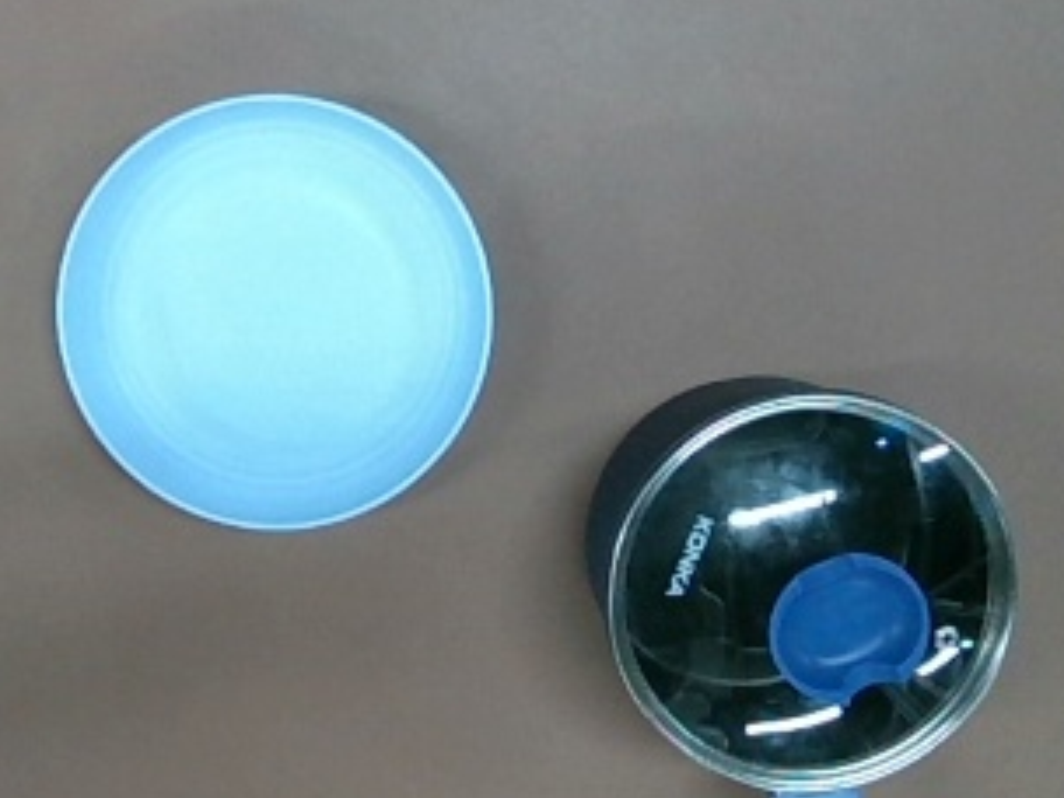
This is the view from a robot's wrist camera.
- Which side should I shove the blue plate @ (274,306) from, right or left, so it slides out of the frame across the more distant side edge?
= left
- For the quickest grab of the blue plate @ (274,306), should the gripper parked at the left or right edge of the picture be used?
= left
